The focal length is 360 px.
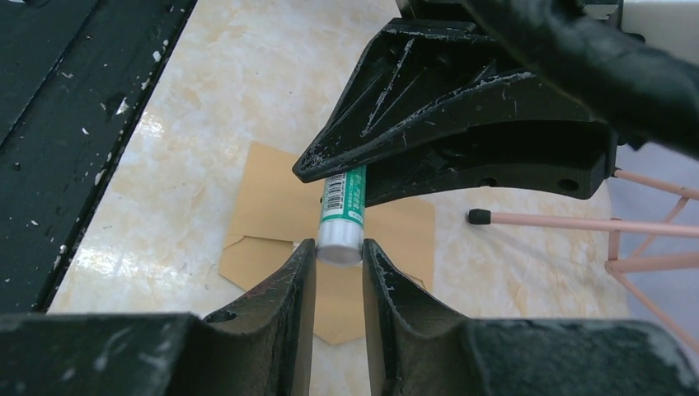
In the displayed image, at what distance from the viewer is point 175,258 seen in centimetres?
28.0

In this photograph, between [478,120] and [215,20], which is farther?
[215,20]

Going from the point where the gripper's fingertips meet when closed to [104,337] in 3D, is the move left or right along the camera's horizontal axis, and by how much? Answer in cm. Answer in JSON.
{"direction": "left", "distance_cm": 1.8}

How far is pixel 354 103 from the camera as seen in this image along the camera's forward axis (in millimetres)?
168

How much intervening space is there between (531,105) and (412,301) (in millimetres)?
80

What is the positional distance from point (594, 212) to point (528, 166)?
0.558m

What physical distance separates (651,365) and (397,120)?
128 millimetres

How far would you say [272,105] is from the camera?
36.5cm

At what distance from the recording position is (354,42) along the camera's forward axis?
0.449 metres

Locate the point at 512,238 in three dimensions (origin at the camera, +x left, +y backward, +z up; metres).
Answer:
(-0.216, -0.472, -0.050)

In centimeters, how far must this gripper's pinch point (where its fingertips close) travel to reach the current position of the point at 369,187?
3.9

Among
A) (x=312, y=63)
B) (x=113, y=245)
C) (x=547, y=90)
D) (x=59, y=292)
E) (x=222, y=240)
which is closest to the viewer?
(x=547, y=90)

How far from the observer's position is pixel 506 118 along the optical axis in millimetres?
127

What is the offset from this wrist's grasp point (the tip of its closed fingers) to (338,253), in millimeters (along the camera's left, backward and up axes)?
(1, 5, -1)

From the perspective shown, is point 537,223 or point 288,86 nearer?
point 288,86

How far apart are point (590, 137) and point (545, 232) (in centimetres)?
42.5

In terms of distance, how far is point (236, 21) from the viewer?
377mm

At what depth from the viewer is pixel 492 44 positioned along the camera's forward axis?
0.126 meters

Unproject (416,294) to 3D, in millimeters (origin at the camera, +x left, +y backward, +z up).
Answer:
(-17, -90, -24)

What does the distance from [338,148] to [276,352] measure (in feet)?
0.342

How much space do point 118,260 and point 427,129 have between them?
0.247m

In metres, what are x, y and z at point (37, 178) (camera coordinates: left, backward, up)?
(0.225, -0.253, 0.016)

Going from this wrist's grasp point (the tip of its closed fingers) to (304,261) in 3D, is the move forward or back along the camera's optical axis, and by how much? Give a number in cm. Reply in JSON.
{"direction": "back", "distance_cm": 3.2}

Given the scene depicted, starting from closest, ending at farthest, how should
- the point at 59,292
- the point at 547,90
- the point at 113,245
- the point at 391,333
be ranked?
1. the point at 391,333
2. the point at 547,90
3. the point at 59,292
4. the point at 113,245

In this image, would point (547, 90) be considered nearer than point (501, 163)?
Yes

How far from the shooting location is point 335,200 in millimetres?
151

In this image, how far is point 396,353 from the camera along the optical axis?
0.073 meters
